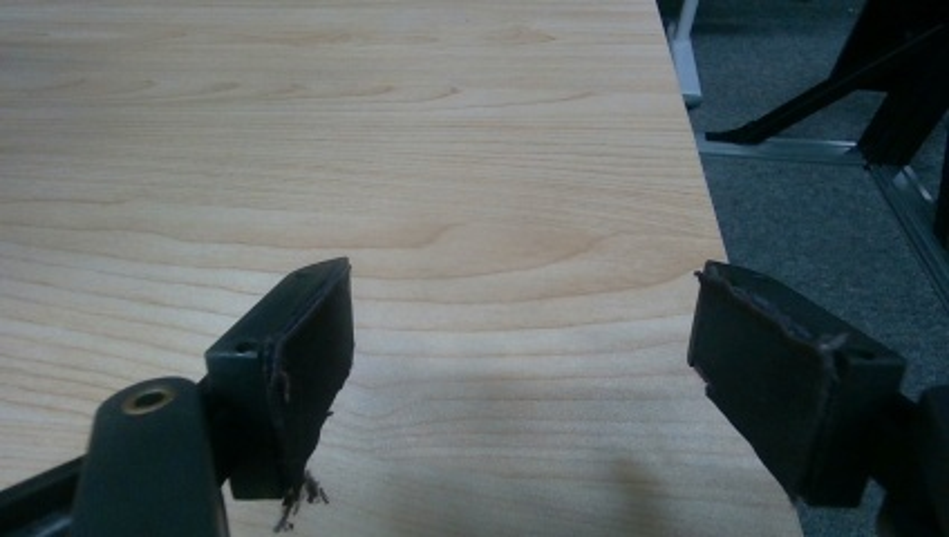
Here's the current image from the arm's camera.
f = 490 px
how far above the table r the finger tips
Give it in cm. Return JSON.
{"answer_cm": 3.2}
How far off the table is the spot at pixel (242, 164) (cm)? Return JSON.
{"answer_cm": 0.0}
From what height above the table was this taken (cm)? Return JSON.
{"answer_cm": 12.0}
